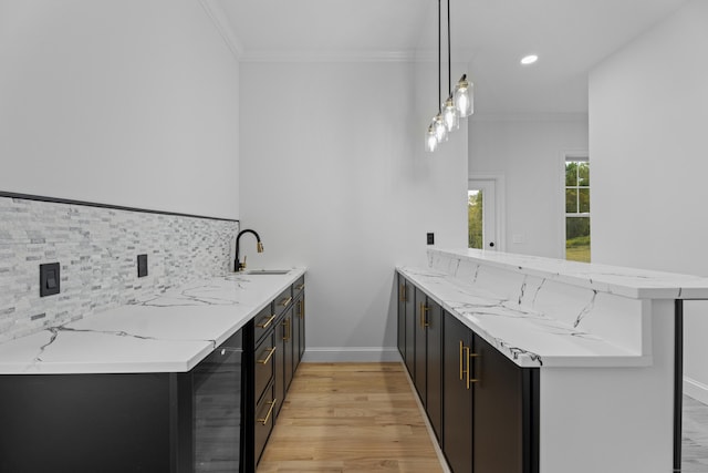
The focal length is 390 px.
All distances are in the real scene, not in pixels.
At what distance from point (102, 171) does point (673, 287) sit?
1.96m

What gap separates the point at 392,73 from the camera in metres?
3.54

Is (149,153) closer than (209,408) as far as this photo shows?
No

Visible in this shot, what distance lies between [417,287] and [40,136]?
1957 mm

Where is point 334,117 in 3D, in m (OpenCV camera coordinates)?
(-0.17, -1.06, 3.52)

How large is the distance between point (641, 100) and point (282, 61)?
304 cm

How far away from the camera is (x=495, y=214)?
5.36 meters

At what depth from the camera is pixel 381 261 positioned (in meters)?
3.51

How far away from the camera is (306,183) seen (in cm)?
351

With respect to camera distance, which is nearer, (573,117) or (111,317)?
(111,317)

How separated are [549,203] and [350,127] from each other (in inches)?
127

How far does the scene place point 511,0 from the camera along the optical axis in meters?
2.74

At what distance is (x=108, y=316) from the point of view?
57.9 inches

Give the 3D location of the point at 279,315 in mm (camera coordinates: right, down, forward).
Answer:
(-424, 446, 2234)

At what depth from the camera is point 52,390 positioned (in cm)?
92

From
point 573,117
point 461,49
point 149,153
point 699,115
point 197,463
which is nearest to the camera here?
point 197,463

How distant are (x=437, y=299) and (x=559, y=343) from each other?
2.58 ft

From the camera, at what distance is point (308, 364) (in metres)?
3.45

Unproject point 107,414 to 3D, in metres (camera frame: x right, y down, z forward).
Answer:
(-0.58, 0.42, 0.93)

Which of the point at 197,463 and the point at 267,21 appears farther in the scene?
the point at 267,21

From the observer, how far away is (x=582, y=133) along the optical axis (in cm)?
524

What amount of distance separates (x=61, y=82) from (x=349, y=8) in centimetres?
206

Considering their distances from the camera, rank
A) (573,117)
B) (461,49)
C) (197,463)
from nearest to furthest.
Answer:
1. (197,463)
2. (461,49)
3. (573,117)
